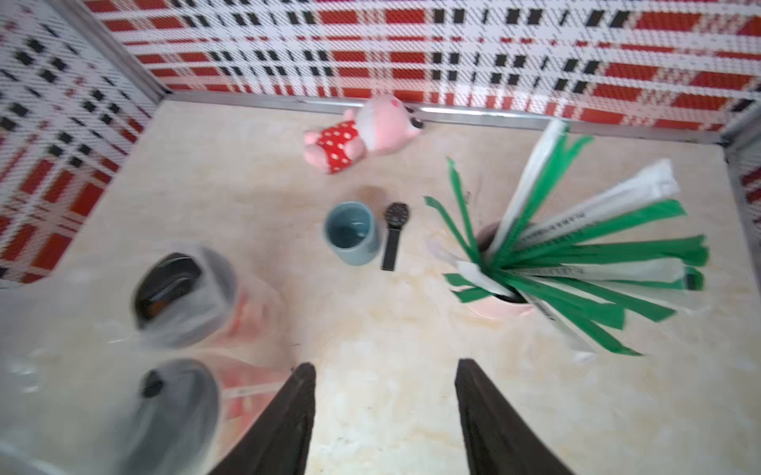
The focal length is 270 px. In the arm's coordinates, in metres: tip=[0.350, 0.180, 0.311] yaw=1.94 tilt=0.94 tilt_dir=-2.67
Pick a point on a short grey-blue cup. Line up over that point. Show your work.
Short grey-blue cup: at (352, 234)
Where the gripper would land: (415, 381)
Offset right in the picture ≈ -0.091 m
Offset up in the picture ≈ 0.199 m
Picture right, in the arm's axes = (cos(yaw), sin(yaw)) = (cos(1.94), sin(1.94)) = (-0.361, 0.933)
Picture up, in the arm's axes = (-sin(yaw), cos(yaw)) = (-0.933, -0.361)
Move = offset right × picture right + offset up × picture up = -0.091 × (-0.361, 0.933) + 0.199 × (-0.933, -0.361) = (-0.153, -0.157) m
New position = tip + move = (0.350, 0.180) + (-0.153, -0.157) = (0.197, 0.023) m
Length of the move = √((-0.153)² + (-0.157)²) = 0.219 m
Already lined up (within 0.02 m)? 0.219 ≥ 0.02, so no
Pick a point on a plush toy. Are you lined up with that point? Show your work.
Plush toy: at (376, 129)
Where the gripper would land: (415, 381)
Offset right in the picture ≈ -0.042 m
Offset up in the picture ≈ 0.334 m
Picture right, in the arm's axes = (cos(yaw), sin(yaw)) = (cos(1.94), sin(1.94)) = (-0.361, 0.933)
Picture up, in the arm's axes = (-sin(yaw), cos(yaw)) = (-0.933, -0.361)
Move = offset right × picture right + offset up × picture up = -0.042 × (-0.361, 0.933) + 0.334 × (-0.933, -0.361) = (-0.296, -0.160) m
New position = tip + move = (0.350, 0.180) + (-0.296, -0.160) = (0.054, 0.020) m
Length of the move = √((-0.296)² + (-0.160)²) = 0.336 m
Lined up (within 0.02 m)? 0.336 ≥ 0.02, so no
